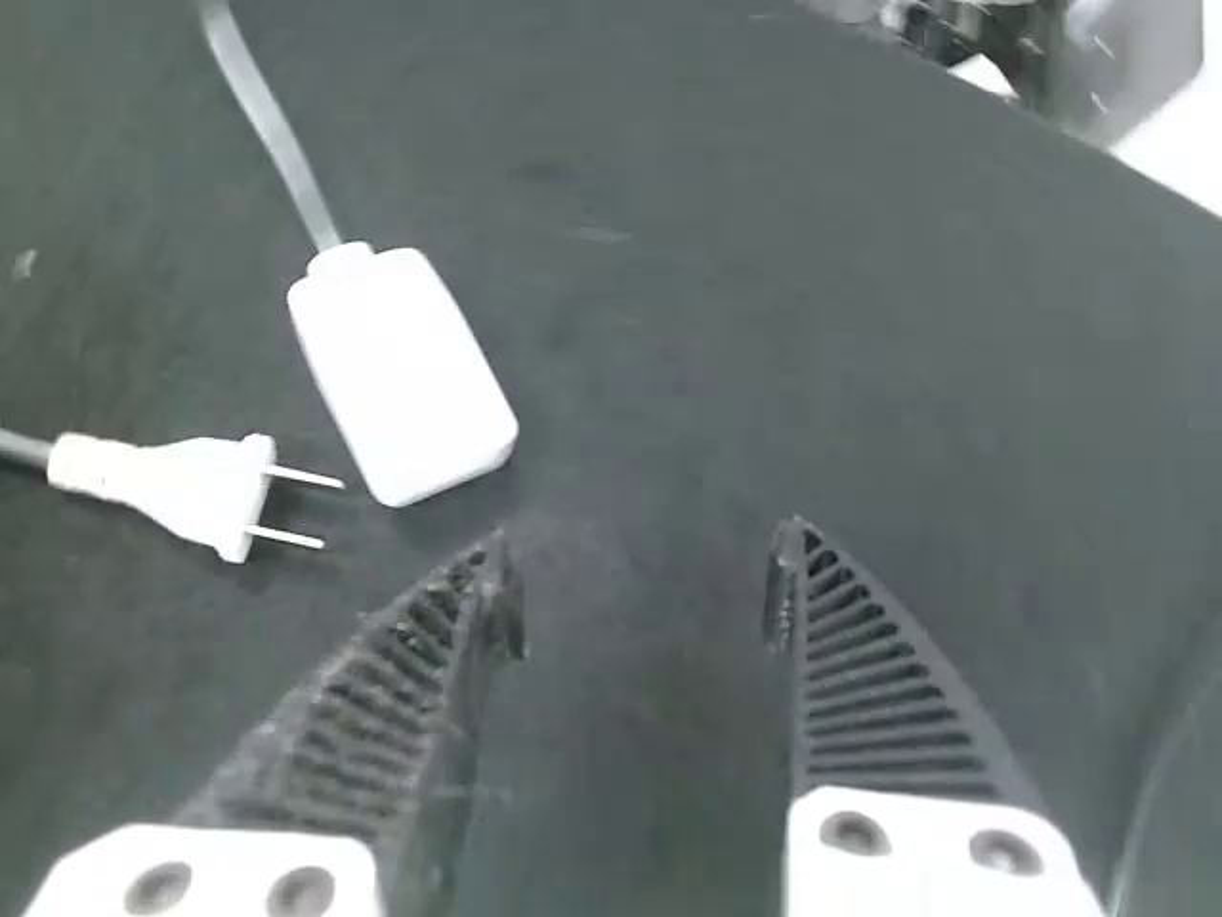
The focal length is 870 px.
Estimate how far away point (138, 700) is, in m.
0.16
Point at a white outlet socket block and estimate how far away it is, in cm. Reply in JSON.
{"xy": [400, 371], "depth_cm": 17.5}
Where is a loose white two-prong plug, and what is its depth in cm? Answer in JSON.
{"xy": [182, 488], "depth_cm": 16.7}
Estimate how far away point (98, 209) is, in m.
0.18
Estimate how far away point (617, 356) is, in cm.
20.8
